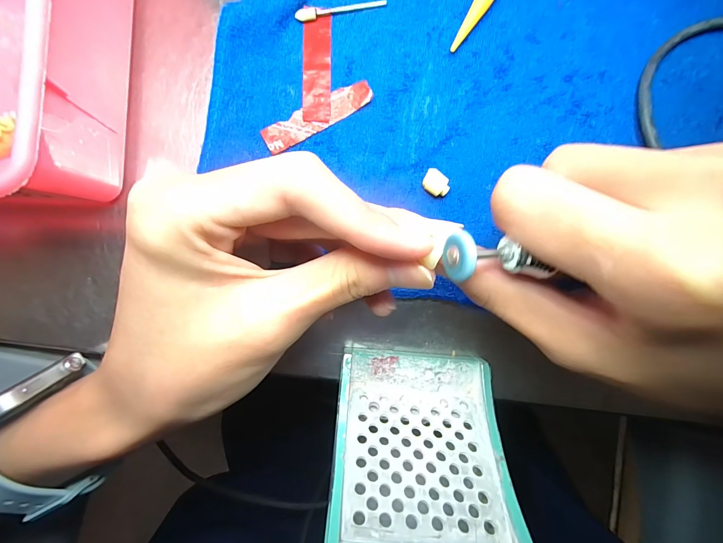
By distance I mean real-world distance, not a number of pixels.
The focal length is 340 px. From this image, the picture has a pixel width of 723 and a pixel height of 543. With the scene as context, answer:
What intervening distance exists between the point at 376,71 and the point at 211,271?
0.135m

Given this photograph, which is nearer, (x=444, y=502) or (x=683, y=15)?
(x=444, y=502)

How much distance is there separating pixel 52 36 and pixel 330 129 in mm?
107

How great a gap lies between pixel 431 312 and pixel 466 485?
0.077 m

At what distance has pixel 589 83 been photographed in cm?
17.8

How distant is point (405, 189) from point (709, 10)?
0.187 m

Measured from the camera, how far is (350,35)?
17.5 centimetres

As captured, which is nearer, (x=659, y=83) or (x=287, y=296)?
(x=287, y=296)

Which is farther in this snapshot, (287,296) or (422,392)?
(422,392)

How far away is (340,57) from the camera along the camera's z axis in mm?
175

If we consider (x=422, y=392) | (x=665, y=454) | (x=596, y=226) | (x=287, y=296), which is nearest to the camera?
(x=596, y=226)

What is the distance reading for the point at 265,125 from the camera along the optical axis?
174 millimetres

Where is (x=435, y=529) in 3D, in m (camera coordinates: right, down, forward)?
(0.027, 0.096, 0.127)

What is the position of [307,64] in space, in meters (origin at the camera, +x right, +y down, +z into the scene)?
(-0.028, -0.105, 0.173)

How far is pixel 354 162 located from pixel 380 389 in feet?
0.381

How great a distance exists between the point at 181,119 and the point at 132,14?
56mm

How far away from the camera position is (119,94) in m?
0.164

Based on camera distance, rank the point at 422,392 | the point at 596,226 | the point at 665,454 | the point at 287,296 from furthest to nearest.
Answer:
the point at 665,454 > the point at 422,392 > the point at 287,296 > the point at 596,226

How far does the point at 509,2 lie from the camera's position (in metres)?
0.178

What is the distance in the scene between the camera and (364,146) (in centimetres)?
17.6

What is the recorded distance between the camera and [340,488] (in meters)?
0.133

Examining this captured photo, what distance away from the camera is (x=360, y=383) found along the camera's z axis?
0.170m

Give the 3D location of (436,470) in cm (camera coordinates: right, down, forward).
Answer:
(3.2, 8.4, 14.3)
